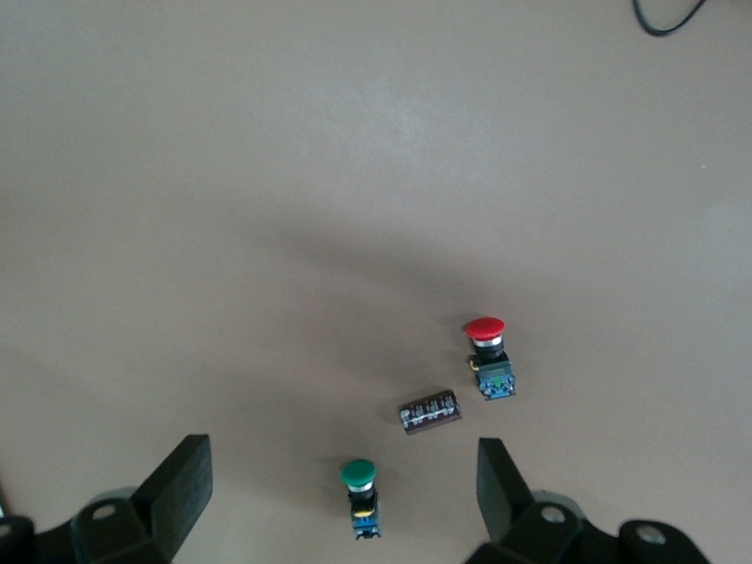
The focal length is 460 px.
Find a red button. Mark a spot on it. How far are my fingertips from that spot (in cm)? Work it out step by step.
Where the fingertips would meet: pixel (348, 449), depth: about 16.4 cm
Red button: pixel (487, 328), depth: about 45.7 cm
Ahead = object depth - fingertip depth = 45.7 - 16.4 = 29.3 cm
Right of the fingertips: about 11.9 cm
Down from the fingertips: about -1.5 cm
Total distance = sqrt(ahead^2 + right^2 + down^2) = sqrt(29.3^2 + 11.9^2 + (-1.5)^2) = 31.7 cm
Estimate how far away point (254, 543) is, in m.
0.55
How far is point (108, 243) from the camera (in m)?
0.47
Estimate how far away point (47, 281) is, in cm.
48.5
